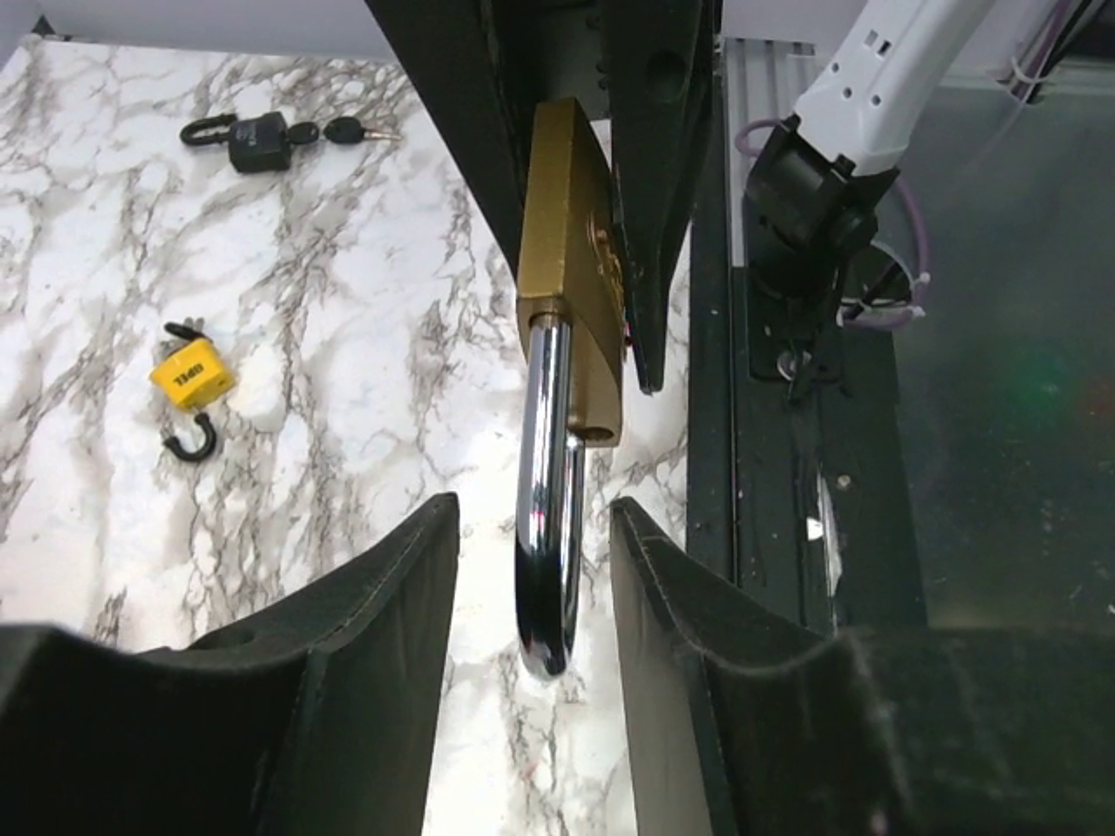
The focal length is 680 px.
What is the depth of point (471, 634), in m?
0.44
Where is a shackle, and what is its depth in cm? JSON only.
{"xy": [549, 505], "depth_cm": 11.7}
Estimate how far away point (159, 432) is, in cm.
50.8
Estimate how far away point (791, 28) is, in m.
0.68
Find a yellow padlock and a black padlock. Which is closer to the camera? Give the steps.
Yellow padlock: pixel (189, 382), depth ≈ 49.9 cm
Black padlock: pixel (263, 141), depth ≈ 61.1 cm
Compare the depths: 49.9 < 61.1
Closer: yellow padlock
